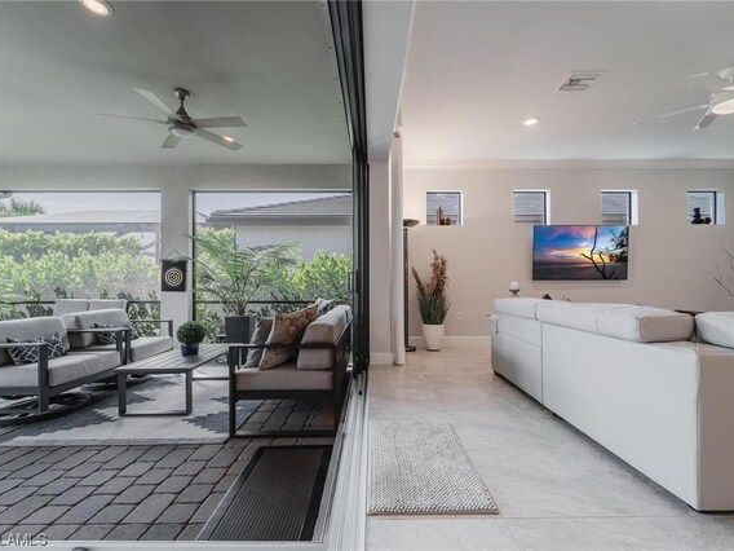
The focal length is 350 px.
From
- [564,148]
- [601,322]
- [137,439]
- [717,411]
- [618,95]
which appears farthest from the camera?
[564,148]

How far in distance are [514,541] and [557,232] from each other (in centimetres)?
498

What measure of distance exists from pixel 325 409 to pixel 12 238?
17.2 feet

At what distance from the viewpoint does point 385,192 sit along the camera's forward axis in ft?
12.9

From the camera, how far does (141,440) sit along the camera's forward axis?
7.42ft

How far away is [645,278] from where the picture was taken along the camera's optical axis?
5.34 metres

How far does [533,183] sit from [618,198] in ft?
4.71

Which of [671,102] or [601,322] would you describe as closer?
[601,322]

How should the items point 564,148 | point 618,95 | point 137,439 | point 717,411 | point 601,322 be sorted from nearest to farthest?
point 717,411, point 601,322, point 137,439, point 618,95, point 564,148

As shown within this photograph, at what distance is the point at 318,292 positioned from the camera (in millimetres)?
5401

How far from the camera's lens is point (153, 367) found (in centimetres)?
261

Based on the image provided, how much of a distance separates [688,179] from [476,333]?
409 centimetres

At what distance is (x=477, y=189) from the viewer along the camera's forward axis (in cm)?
540

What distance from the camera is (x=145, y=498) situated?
65.4 inches

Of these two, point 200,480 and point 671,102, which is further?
point 671,102

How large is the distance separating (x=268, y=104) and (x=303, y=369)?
2.73 metres

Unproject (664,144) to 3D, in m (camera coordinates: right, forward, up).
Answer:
(4.02, 4.69, 1.77)

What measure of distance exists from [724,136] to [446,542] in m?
6.00

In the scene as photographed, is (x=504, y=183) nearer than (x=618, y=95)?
No

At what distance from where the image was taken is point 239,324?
15.7 feet

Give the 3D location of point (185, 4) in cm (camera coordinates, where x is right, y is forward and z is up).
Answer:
(-119, 234, 177)

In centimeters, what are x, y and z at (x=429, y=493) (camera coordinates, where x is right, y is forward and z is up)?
(26, 143, -89)

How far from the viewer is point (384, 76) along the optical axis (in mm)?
2162
